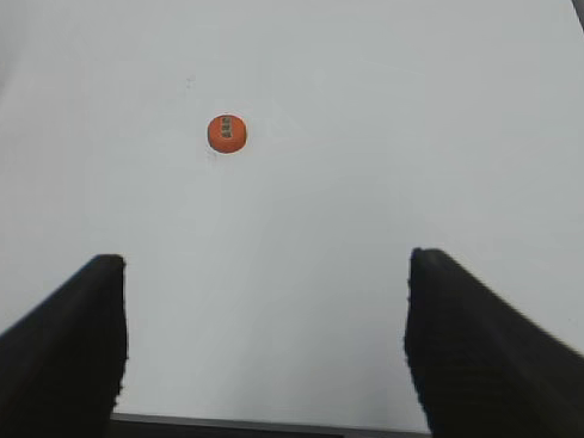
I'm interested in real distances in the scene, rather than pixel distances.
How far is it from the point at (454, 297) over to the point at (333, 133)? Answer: 350 mm.
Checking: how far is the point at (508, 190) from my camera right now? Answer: 416 mm.
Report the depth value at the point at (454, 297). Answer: 98 mm.
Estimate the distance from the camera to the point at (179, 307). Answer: 362 mm.
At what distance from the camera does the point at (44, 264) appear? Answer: 372 mm.
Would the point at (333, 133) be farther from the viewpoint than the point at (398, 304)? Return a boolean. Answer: True
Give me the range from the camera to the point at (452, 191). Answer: 414 mm.
